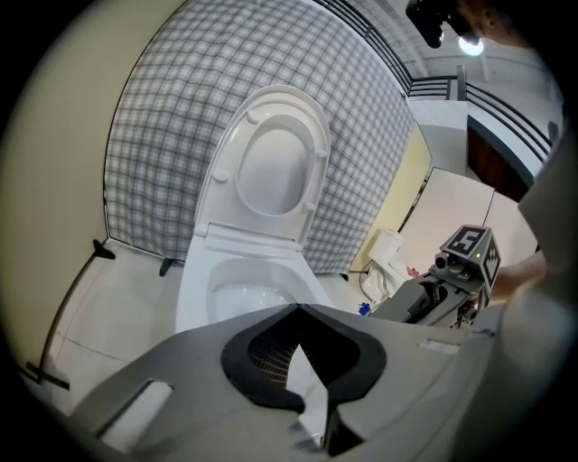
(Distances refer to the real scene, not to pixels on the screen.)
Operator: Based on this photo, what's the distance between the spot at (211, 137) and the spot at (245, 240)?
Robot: Roughly 475 mm
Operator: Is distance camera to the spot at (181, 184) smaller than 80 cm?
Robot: Yep
